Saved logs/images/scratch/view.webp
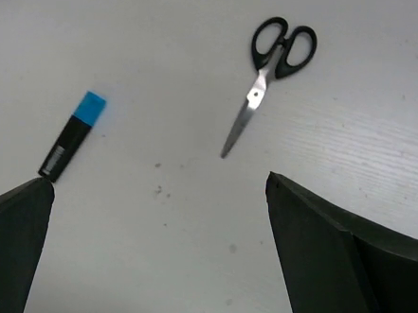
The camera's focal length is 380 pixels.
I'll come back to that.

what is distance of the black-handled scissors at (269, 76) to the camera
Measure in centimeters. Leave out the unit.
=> 37.7
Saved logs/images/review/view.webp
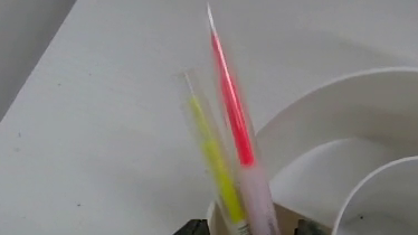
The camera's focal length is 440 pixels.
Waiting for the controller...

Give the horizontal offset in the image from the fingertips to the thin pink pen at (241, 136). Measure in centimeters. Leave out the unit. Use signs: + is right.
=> -0.4
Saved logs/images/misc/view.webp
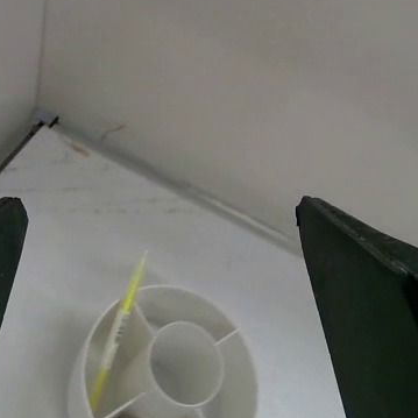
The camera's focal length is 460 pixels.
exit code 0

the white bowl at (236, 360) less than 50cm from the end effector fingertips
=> Yes.
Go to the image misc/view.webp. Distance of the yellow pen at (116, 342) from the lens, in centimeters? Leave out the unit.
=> 35.5
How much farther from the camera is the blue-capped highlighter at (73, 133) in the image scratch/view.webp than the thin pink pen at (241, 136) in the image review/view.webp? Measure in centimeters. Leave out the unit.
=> 25.2
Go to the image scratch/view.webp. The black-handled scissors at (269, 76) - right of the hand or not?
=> Yes.
